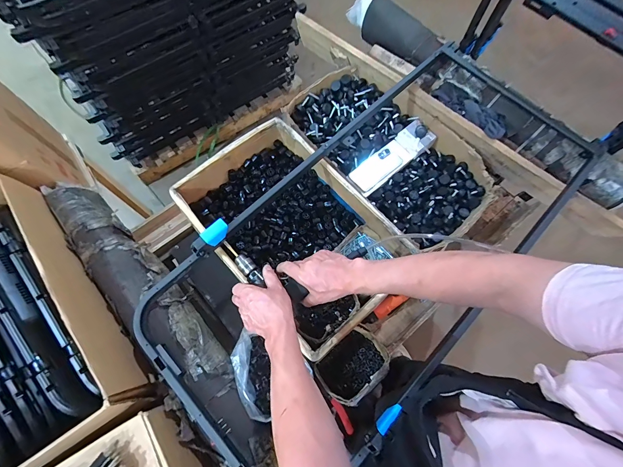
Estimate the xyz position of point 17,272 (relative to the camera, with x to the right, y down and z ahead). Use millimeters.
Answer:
(-556, 74, 566)

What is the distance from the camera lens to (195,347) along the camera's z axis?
600mm

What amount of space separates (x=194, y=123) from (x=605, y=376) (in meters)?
1.846

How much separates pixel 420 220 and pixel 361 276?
0.371m

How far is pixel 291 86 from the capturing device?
1.833m

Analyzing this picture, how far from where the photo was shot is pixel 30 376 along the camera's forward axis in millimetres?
512

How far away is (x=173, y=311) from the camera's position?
0.610 m

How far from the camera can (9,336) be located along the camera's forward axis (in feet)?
1.724

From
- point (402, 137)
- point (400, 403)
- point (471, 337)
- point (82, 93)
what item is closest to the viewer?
point (400, 403)

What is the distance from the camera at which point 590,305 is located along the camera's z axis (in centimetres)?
29.5

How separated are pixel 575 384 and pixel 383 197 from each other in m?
0.656

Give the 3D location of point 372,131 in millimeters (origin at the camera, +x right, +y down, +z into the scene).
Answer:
(189, -318, 932)

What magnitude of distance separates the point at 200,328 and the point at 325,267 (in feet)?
0.993

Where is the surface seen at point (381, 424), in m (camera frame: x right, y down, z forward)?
(0.117, 0.319, 0.501)

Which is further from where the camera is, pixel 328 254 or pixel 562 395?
pixel 328 254

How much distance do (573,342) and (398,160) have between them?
2.240 feet

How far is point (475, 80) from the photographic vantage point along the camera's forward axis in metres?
0.861

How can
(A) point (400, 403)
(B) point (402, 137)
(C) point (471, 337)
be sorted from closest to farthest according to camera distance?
(A) point (400, 403) < (B) point (402, 137) < (C) point (471, 337)

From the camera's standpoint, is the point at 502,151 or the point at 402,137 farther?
the point at 402,137

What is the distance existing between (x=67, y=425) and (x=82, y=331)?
0.524 feet

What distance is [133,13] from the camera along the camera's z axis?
3.367 feet

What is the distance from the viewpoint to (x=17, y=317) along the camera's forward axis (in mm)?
530

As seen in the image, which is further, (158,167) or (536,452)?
(158,167)
